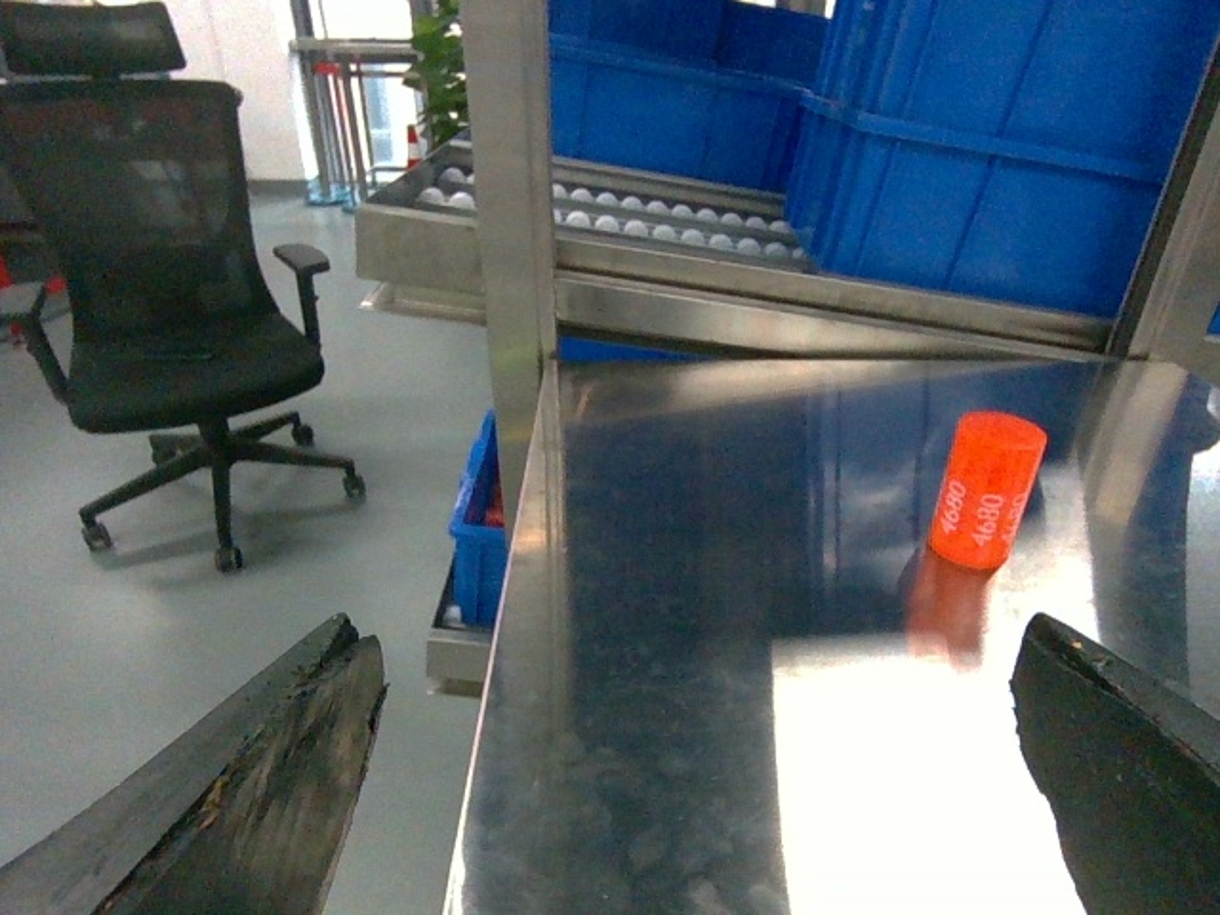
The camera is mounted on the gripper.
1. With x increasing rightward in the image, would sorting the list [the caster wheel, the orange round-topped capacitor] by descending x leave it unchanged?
no
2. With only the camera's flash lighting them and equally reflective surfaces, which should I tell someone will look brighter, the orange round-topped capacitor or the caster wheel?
the orange round-topped capacitor
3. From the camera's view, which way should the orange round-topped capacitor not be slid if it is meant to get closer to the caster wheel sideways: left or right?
right
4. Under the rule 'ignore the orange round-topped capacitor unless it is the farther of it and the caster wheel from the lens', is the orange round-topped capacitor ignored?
yes
